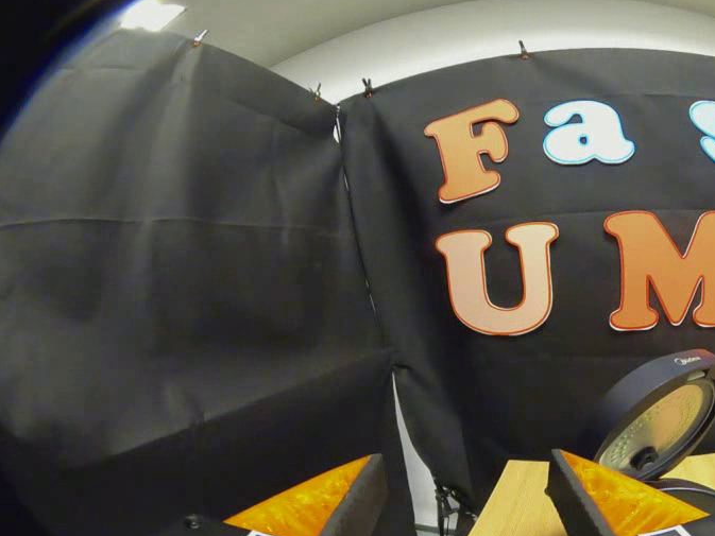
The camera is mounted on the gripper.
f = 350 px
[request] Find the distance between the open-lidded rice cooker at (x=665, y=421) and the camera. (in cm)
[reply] 23.0 centimetres
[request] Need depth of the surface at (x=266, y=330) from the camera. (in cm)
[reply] 68.8 centimetres
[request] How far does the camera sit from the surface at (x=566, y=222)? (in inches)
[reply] 26.7 inches
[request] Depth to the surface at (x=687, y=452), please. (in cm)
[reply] 22.4 centimetres
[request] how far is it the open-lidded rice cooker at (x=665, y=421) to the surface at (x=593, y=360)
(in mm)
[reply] 438 millimetres
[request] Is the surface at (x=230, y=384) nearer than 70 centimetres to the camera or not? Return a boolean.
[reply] true
